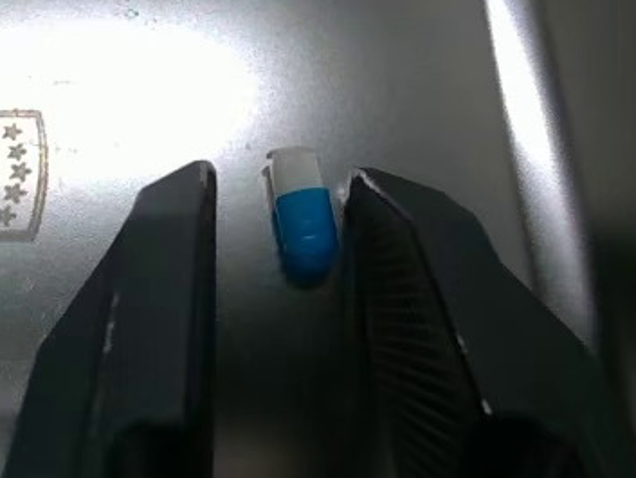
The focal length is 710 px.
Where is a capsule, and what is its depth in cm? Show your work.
Location: (303, 206)
Opposite edges: (290, 148), (315, 283)
Size in the image = √((315 - 290)² + (283 - 148)²) = 137 px
Real size ≈ 2.0 cm
Distance from the camera = focal length × real size / size in the image = 710 × 2.0 / 137 = 10.4 cm
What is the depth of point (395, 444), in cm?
7.9
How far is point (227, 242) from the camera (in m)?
0.103
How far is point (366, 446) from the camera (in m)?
0.092
